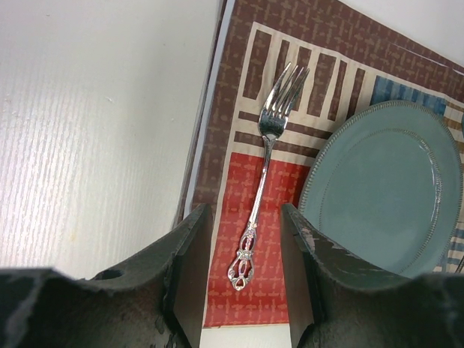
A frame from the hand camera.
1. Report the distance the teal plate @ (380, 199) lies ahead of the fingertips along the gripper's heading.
4 inches
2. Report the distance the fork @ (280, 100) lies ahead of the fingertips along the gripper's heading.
6 inches
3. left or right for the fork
Right
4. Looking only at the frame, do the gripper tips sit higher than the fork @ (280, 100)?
Nope
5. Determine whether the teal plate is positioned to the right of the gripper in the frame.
Yep
